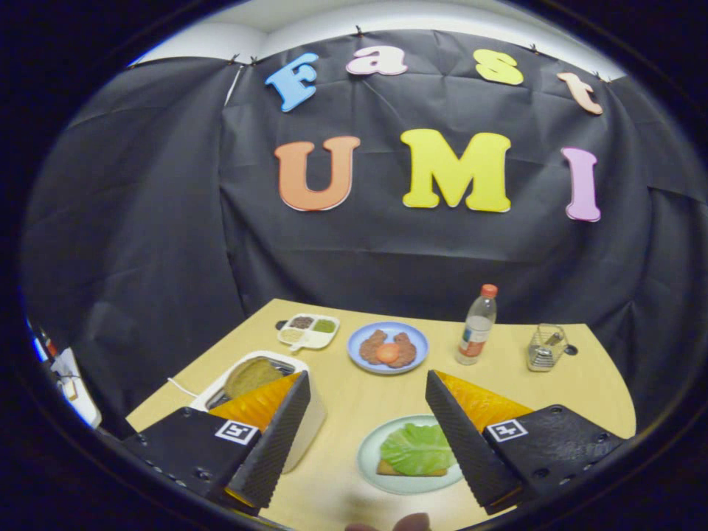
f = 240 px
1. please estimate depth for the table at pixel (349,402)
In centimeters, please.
The table at pixel (349,402) lies at roughly 40.5 cm from the camera.
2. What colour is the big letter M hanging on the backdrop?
The letter M is yellow.
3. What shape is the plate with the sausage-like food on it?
The plate is round.
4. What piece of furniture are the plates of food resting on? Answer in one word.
Table
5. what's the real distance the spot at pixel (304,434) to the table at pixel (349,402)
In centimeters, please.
Taking depth into account, the spot at pixel (304,434) and the table at pixel (349,402) are 14.8 cm apart.
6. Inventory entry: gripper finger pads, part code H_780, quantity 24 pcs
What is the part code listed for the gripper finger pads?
It is H_780.
